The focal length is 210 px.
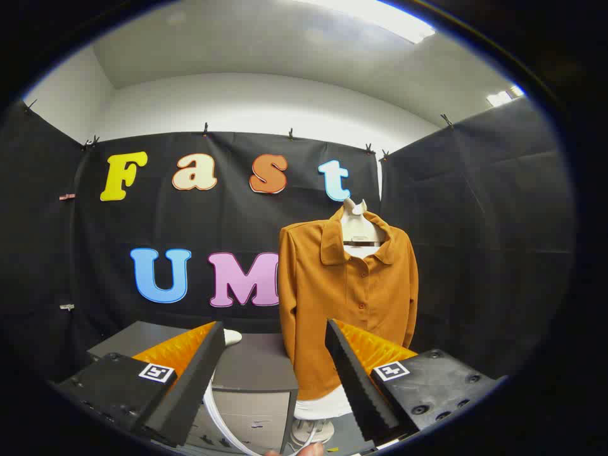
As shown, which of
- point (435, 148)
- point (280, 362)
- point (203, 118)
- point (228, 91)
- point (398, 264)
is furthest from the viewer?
point (228, 91)

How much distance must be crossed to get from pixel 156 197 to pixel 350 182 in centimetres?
109.4

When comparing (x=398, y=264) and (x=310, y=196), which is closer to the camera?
(x=398, y=264)

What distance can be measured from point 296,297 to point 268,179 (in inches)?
30.14

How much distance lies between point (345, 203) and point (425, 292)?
707mm

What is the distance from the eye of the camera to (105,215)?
0.696 meters

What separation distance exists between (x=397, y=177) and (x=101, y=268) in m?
1.830

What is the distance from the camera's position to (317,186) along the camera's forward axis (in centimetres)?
113.6

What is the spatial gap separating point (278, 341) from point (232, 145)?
3.493ft

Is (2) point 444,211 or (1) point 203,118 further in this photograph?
(1) point 203,118

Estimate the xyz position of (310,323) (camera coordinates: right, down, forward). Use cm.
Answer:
(2.2, 26.9, 46.0)

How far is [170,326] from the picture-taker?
29.84 inches

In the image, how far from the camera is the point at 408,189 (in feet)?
3.658

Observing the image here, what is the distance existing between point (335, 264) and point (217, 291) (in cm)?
65.6

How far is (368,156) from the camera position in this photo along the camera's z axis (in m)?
1.338

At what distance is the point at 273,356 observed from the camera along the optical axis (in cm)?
43.2

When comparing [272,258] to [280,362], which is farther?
[272,258]

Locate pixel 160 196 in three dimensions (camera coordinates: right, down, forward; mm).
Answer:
(-693, -191, 829)

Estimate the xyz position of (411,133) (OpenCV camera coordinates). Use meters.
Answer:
(1.075, -1.035, 1.607)

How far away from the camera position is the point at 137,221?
0.770 metres

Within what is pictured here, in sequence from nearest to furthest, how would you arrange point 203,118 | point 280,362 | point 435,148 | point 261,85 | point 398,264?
1. point 280,362
2. point 398,264
3. point 435,148
4. point 203,118
5. point 261,85

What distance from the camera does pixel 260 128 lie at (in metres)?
1.093

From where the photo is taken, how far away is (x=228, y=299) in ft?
2.931
